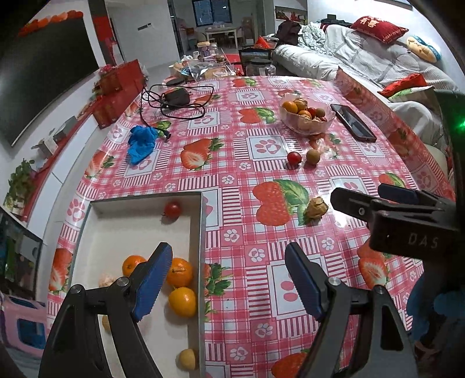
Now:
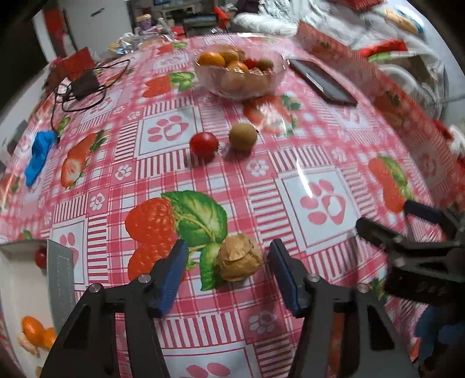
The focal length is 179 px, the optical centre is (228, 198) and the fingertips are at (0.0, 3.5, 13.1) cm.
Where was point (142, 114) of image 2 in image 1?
[246, 134]
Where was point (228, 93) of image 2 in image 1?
[301, 131]
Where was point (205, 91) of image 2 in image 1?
[285, 126]
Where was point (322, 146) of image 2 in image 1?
[352, 166]
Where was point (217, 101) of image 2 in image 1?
[293, 134]
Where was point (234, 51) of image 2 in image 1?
[302, 101]
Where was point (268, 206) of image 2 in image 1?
[326, 190]
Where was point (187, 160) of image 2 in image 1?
[284, 165]
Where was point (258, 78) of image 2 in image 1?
[319, 124]
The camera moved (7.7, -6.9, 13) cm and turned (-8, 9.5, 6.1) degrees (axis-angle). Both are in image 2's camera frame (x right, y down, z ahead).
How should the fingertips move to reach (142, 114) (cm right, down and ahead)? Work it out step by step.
Same point in image 1: (246, 134)
Lens distortion: too large to triangulate
Estimated depth ≈ 19.5 cm
Right of the camera ≈ -11.1 cm
Down from the camera ≈ -11.0 cm
Offset = (right, down, depth) - fingertips = (-11.1, -11.0, 19.5) - (0.0, 3.5, 13.1) = (-11.1, -14.5, 6.4) cm
Between the fingers? no
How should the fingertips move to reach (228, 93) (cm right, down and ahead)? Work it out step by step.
Same point in image 1: (301, 131)
Lens distortion: too large to triangulate
Estimated depth ≈ 18.6 cm
Right of the camera ≈ 0.0 cm
Down from the camera ≈ -12.5 cm
Offset = (right, down, depth) - fingertips = (0.0, -12.5, 18.6) - (0.0, 3.5, 13.1) = (0.0, -16.0, 5.5) cm
Between the fingers? no
